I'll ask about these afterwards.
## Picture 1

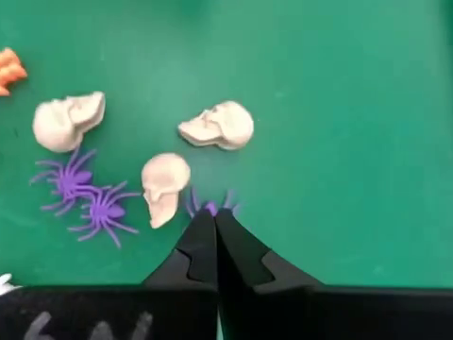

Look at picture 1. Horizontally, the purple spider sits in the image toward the left.
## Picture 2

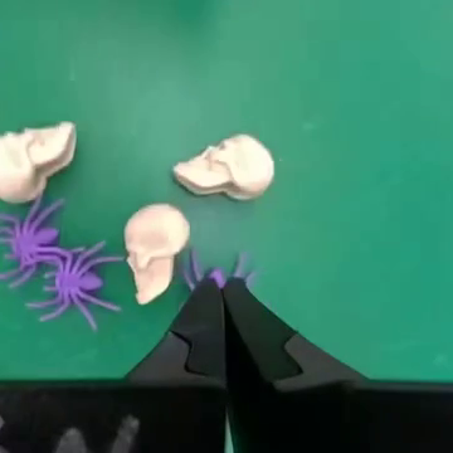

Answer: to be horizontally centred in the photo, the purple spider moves right.
